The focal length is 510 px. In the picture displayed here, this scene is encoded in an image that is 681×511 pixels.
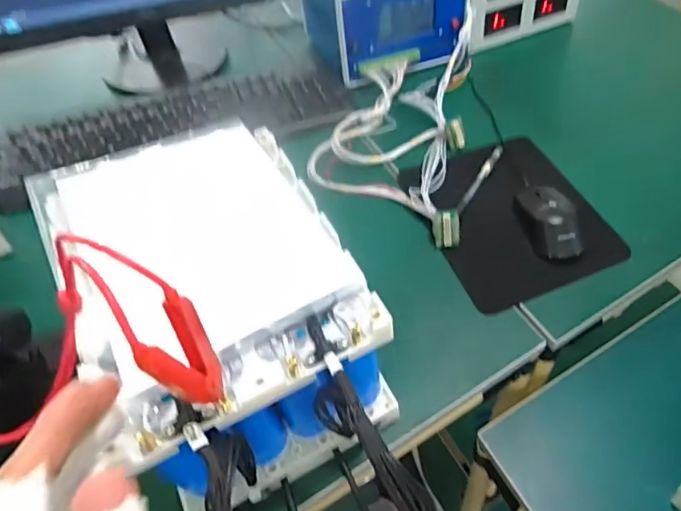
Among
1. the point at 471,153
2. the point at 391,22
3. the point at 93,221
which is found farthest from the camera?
the point at 391,22

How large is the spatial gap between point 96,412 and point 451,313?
361 millimetres

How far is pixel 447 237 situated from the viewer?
0.553m

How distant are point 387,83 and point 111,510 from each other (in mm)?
646

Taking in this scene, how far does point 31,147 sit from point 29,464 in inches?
23.10

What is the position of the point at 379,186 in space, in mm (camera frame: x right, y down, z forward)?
(53, -86, 629)

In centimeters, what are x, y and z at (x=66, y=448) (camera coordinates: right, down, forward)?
(-10.6, 7.7, 23.3)

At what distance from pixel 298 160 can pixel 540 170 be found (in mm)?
305

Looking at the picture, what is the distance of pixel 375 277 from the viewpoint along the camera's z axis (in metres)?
0.583

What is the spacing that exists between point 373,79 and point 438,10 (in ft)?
0.460

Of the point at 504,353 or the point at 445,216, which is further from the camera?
the point at 445,216

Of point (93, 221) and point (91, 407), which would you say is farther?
point (93, 221)

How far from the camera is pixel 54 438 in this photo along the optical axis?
22.7cm

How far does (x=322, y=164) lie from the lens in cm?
65.4

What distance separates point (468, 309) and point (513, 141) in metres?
0.271

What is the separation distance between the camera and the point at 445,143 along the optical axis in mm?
660

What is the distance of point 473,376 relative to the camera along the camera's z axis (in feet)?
1.644

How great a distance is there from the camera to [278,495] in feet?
1.419

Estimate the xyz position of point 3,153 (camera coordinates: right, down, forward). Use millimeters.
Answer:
(-390, -124, 697)

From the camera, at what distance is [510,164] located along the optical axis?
2.058 ft

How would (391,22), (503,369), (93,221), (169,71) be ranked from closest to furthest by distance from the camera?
(93,221) → (503,369) → (391,22) → (169,71)

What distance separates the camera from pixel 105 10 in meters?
0.751

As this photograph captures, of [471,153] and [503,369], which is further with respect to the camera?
[471,153]
